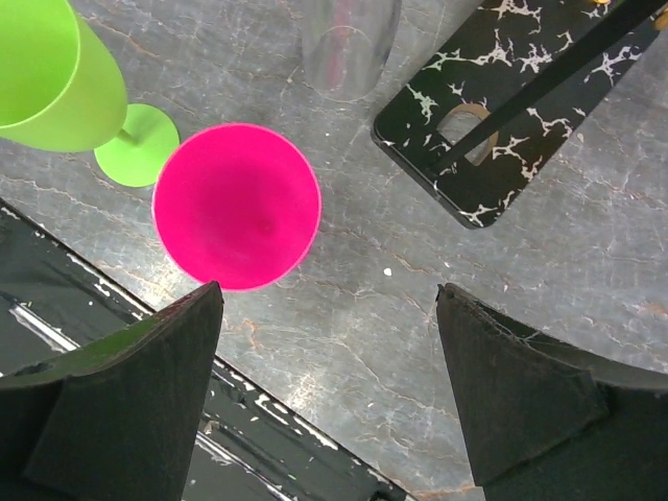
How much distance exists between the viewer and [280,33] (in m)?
0.371

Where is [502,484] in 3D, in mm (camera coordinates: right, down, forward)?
(40, 55, 95)

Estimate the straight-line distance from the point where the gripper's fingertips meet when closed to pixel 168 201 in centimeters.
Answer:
10.9

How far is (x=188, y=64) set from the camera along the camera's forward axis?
366 mm

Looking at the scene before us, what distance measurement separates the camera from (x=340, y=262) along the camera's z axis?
368 millimetres

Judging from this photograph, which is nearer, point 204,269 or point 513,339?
point 513,339

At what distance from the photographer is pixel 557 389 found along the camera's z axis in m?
0.071

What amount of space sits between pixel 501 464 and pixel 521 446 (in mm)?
14

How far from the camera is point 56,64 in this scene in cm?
25.6

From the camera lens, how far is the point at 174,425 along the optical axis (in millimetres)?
105

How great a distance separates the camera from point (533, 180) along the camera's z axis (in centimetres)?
38.0

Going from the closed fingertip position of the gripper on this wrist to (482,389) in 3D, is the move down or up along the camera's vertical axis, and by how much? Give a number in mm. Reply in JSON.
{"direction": "down", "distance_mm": 19}

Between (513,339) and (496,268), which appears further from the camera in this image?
(496,268)

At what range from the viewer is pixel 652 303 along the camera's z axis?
0.383m

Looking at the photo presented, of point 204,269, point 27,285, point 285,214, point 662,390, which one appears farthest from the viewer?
point 27,285

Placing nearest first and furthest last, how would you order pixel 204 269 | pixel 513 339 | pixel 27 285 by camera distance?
pixel 513 339
pixel 204 269
pixel 27 285

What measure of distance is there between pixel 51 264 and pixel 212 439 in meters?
0.208

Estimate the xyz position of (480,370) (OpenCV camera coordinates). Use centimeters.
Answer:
(3.9, 3.1, 10.8)

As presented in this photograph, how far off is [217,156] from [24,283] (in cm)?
25.2

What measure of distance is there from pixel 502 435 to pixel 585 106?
1.222ft

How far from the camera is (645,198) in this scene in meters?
0.385

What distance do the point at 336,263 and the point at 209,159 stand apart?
17.3cm

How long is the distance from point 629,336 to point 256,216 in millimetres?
362

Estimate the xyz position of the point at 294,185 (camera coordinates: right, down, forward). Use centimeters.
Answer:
(-2.3, -4.0, 24.4)

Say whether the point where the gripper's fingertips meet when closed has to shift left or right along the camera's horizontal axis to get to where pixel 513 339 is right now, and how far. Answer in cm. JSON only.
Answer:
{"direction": "right", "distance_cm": 4.3}

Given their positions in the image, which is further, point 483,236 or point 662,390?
point 483,236

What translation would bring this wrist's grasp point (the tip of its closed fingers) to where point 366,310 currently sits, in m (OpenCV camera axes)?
(0.032, 0.036, 0.218)
